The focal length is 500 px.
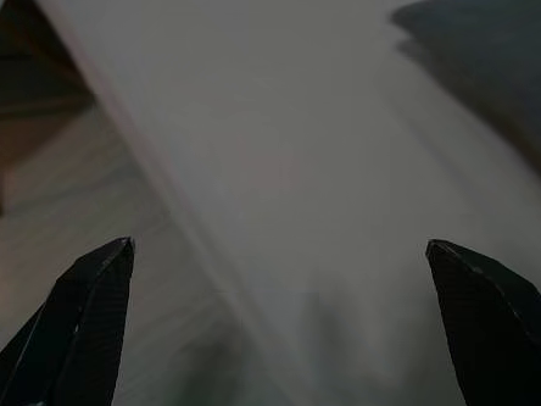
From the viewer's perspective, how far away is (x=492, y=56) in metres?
0.28

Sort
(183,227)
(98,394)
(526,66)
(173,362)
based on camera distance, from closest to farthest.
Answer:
1. (98,394)
2. (526,66)
3. (183,227)
4. (173,362)

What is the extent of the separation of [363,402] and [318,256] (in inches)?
3.46

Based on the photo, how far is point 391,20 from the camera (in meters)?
0.39

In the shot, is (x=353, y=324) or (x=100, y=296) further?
(x=353, y=324)

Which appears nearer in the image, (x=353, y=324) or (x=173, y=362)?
(x=353, y=324)

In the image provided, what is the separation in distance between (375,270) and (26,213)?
2.897ft

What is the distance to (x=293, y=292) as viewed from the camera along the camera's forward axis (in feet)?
1.02

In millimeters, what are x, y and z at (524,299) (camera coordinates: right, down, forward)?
(43, 16, 86)

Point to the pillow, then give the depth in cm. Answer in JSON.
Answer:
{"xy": [540, 60], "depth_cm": 26.5}

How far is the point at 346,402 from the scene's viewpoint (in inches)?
10.84

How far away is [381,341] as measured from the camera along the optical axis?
0.925ft

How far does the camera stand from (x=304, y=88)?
37.8cm

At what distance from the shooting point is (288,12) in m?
0.42

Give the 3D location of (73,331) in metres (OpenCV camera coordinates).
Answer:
(-0.031, 0.020, 0.076)

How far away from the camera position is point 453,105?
1.103 feet

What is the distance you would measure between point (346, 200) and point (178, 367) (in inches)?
21.91

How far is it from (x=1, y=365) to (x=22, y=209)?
1031mm
